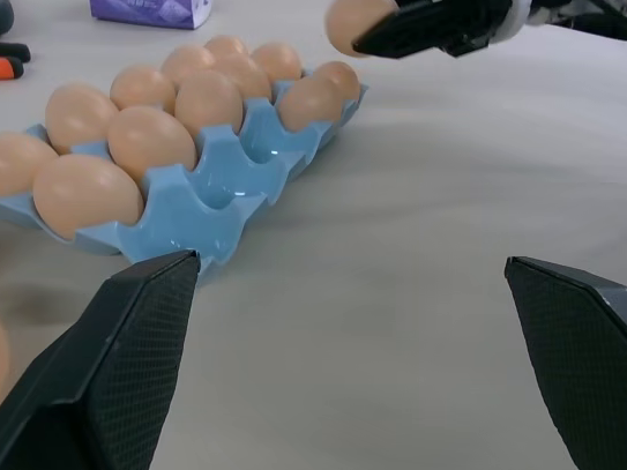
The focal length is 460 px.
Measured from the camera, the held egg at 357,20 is 10.6 in away.
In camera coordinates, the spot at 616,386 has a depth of 2.5 in.
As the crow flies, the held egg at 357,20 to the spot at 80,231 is 7.6 in.
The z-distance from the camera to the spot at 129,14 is 19.9 in.
